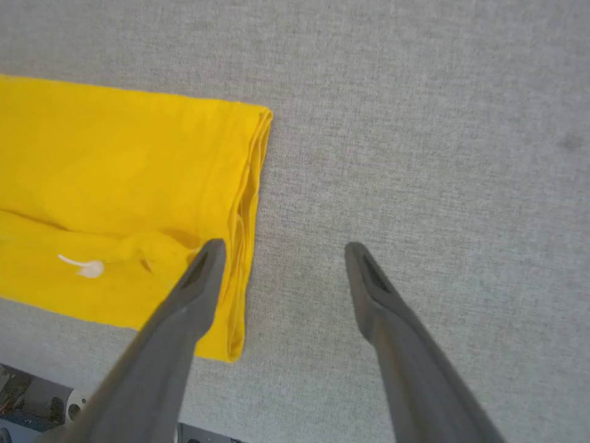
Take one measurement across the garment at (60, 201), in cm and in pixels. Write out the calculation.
Actual span ≈ 12.6 cm
Opposite edges: (47, 309), (76, 84)
Span in the image = √((76 − 47)² + (309 − 84)²) = 227 px
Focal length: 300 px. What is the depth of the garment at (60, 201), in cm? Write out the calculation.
Distance = focal length × actual span ÷ span in the image = 300 × 12.6 ÷ 227 = 16.7 cm
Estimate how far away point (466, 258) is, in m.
0.131
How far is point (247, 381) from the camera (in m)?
0.152
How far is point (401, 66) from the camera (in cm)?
13.1
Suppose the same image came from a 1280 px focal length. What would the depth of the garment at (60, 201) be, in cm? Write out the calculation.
Distance = focal length × actual span ÷ span in the image = 1280 × 12.6 ÷ 227 = 71.0 cm
